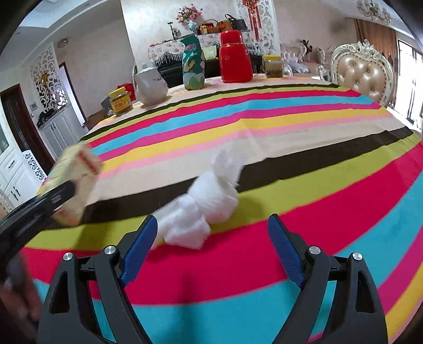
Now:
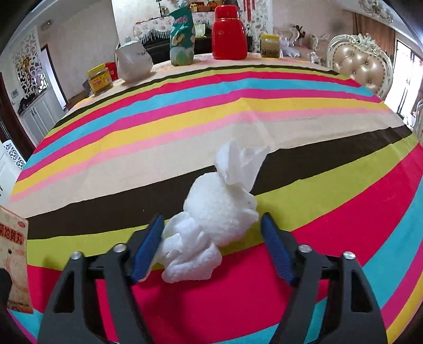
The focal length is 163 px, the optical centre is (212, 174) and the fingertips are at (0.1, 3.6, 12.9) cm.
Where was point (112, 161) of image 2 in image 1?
[135, 170]
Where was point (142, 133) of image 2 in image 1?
[160, 148]
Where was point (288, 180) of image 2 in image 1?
[271, 180]
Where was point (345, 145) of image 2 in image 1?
[333, 150]
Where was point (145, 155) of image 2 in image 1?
[162, 165]
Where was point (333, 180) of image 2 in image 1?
[314, 179]
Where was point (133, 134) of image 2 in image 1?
[153, 149]
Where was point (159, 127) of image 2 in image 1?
[174, 144]
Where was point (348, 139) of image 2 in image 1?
[337, 145]
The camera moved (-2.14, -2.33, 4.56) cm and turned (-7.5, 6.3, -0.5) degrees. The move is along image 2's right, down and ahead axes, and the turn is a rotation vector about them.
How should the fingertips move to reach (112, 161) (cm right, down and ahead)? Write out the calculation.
Same point in image 1: (135, 170)
Lens distortion: large, but it mostly cancels out here
Without the rotation = (135, 170) rotated by (7.5, -6.3, 0.5) degrees = (111, 147)
Shift in y = 147 - 161 = -14 px
Pixels from centre = 147 - 174 = -27 px
Depth = (focal length × move down - pixels from centre × move ahead) / shift = (163 × (-2.33) - (-27) × 4.56) / (-14) = (-379.79 - (-123.12)) / (-14) = -256.67 / (-14) = 18.3 cm
Right of the camera ≈ -13.0 cm
Down from the camera ≈ -1.7 cm
Offset = (right, down, depth) - fingertips = (-13.0, -1.7, 18.3) - (0.1, 3.6, 12.9) = (-13.1, -5.3, 5.4) cm
Is that point where the fingertips would close? no
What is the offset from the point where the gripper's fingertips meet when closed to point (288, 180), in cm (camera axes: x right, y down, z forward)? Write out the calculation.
Same point in image 1: (271, 180)
Lens distortion: small
Without the rotation = (271, 180) rotated by (7.5, -6.3, 0.5) degrees = (252, 159)
Shift in x = 252 - 288 = -36 px
Pixels from centre = 252 - 212 = 40 px
Depth = (focal length × move right - pixels from centre × move ahead) / shift = (163 × (-2.14) - 40 × 4.56) / (-36) = (-348.82 - 182.4) / (-36) = -531.22 / (-36) = 14.8 cm
Right of the camera ≈ 7.4 cm
Down from the camera ≈ 0.6 cm
Offset = (right, down, depth) - fingertips = (7.4, 0.6, 14.8) - (0.1, 3.6, 12.9) = (7.3, -3.0, 1.9) cm
Is that point where the fingertips would close? no
